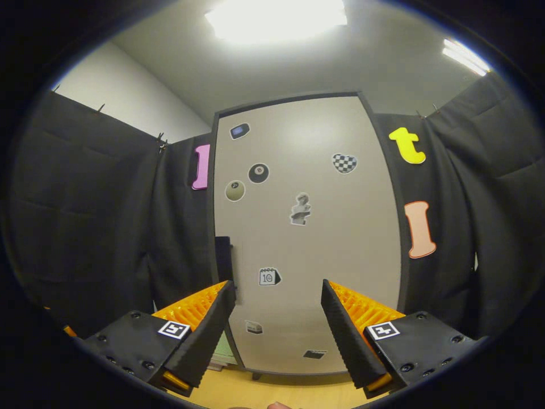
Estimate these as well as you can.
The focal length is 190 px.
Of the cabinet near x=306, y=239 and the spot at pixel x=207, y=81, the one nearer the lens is the cabinet near x=306, y=239.
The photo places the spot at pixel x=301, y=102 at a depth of 38.1 centimetres.
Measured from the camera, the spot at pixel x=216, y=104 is 209.6 centimetres away.
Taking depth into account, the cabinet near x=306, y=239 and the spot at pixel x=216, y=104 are 256.9 centimetres apart.
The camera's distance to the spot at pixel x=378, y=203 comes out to 29.0 centimetres.
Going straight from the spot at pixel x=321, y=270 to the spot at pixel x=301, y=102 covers 42.6 centimetres.
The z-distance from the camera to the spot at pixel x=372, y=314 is 8.1 centimetres.
